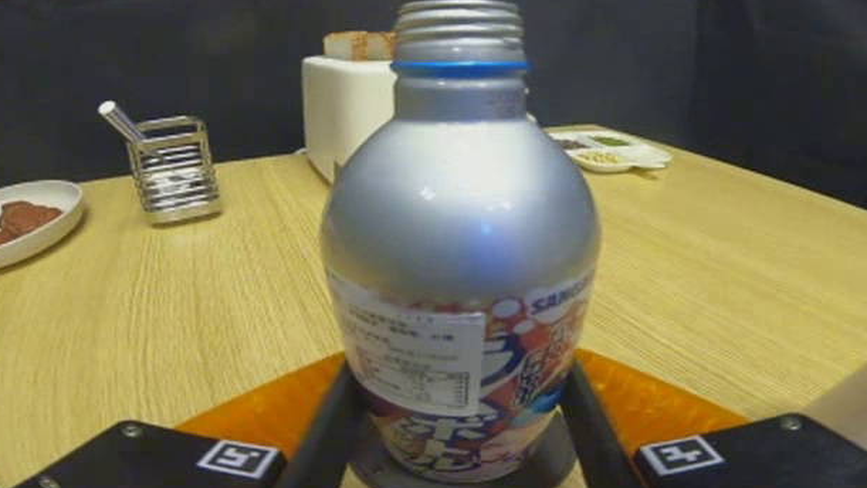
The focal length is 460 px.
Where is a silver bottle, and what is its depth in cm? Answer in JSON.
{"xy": [457, 219], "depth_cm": 8.3}
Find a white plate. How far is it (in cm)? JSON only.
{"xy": [60, 195], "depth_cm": 33.6}
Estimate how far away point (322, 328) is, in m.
0.21
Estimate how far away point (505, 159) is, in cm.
8.9
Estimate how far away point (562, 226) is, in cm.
8.9
